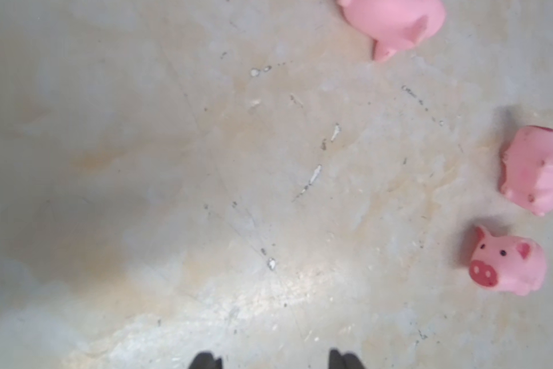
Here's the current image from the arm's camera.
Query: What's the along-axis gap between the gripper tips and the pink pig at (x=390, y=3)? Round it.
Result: 10 centimetres
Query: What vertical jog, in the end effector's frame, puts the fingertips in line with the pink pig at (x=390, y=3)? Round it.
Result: 6 centimetres up
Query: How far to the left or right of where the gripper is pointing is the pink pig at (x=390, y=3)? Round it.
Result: 5 centimetres to the right
